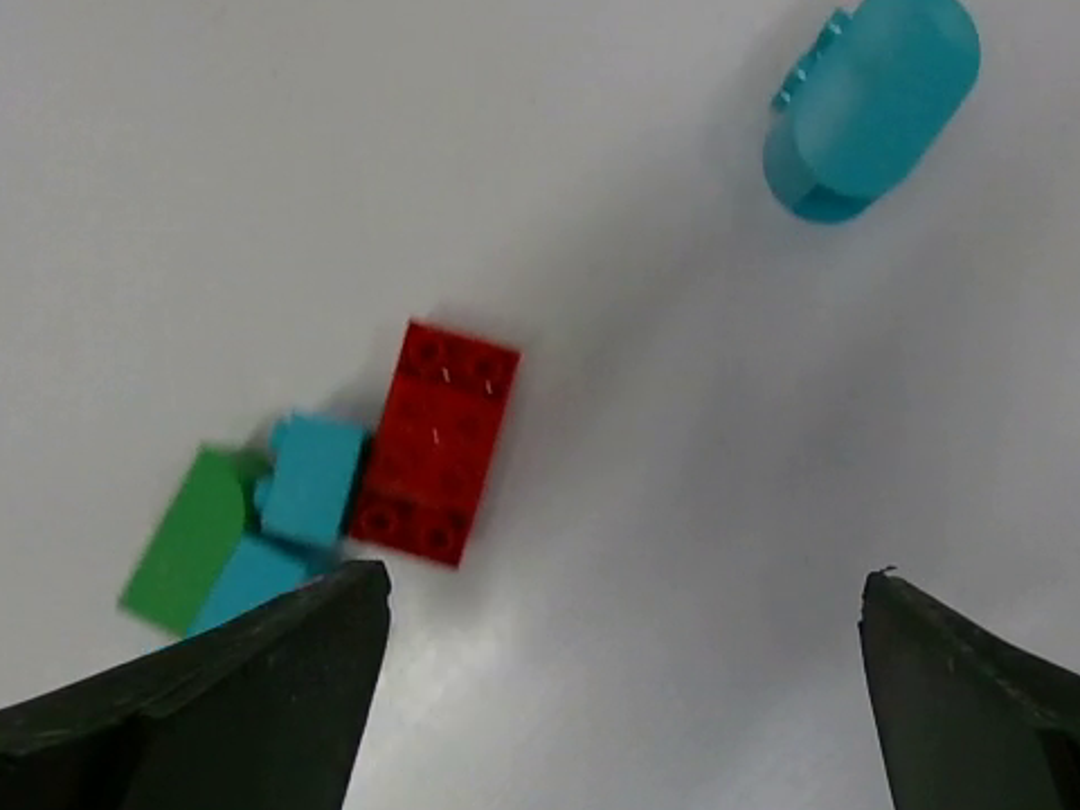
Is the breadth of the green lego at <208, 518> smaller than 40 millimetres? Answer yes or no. Yes
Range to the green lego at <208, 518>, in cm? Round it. About 22 centimetres
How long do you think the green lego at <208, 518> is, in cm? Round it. About 5 centimetres
